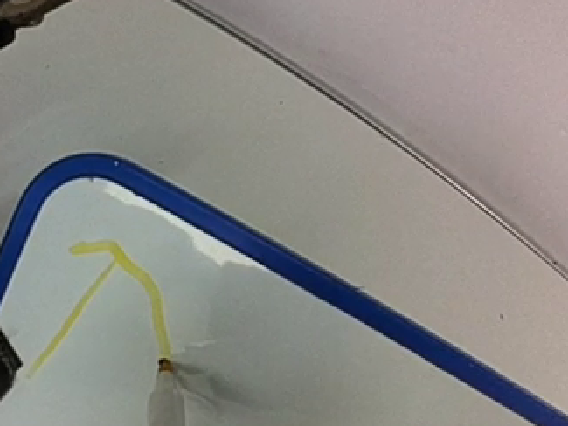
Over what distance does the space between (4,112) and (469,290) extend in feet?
1.228

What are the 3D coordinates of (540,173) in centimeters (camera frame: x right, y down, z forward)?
(23.5, -3.8, 51.8)

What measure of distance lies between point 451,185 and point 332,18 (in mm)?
188

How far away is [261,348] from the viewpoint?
138 mm

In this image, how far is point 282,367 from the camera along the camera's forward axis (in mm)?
138

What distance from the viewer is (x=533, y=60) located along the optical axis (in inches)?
18.55

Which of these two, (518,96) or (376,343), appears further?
(518,96)

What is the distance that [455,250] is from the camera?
476mm

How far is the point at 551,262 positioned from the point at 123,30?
0.451 metres

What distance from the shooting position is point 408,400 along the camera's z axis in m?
0.137

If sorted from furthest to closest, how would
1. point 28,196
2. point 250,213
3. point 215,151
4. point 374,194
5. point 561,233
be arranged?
point 561,233 > point 374,194 > point 215,151 > point 250,213 > point 28,196

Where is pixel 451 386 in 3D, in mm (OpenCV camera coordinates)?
(41, 40, 136)

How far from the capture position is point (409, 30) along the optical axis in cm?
51.8

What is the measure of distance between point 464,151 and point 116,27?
338 millimetres

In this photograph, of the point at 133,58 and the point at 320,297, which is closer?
the point at 320,297

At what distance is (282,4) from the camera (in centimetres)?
56.8

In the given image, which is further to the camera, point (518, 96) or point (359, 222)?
point (518, 96)

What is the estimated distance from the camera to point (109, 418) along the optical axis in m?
0.144

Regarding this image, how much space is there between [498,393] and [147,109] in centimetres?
37.6

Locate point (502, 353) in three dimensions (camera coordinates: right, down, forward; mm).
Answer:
(166, 100, 425)

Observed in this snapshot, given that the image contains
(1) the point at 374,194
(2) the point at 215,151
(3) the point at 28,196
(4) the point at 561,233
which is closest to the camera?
(3) the point at 28,196

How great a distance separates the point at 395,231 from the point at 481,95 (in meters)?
0.155

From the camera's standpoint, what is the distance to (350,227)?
0.448 meters
